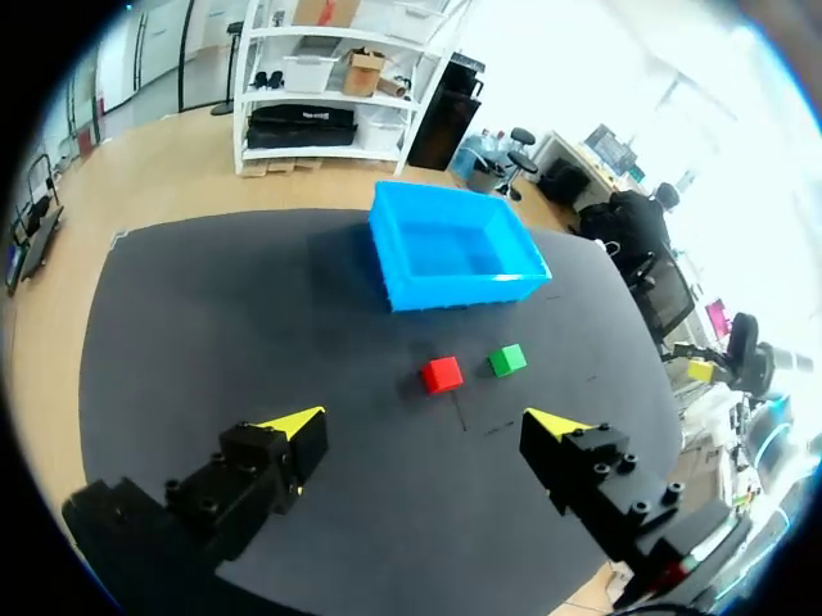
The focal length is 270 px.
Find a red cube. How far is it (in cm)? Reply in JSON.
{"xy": [441, 372], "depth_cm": 26.9}
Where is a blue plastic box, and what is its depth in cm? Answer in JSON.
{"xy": [455, 247], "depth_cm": 41.2}
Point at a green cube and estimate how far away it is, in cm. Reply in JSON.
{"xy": [506, 359], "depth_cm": 30.7}
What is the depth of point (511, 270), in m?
0.416
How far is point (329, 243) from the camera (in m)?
0.337
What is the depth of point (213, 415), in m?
0.184
